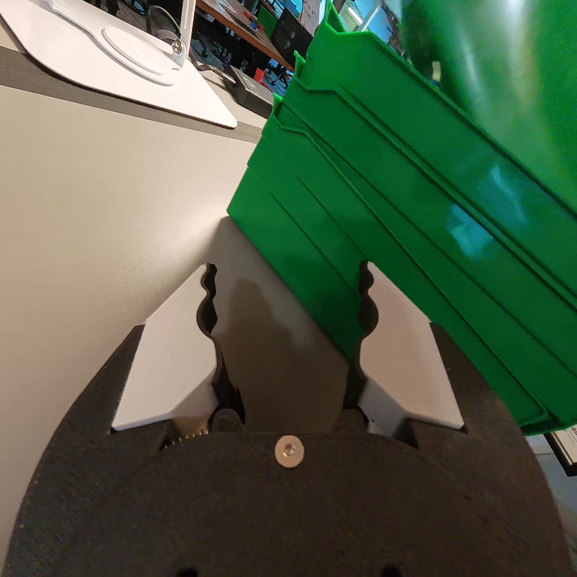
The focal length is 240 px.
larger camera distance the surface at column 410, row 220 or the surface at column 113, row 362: the surface at column 410, row 220
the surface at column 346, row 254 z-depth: 0.181 m
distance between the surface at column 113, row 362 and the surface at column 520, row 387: 0.208 m
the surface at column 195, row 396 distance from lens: 0.065 m
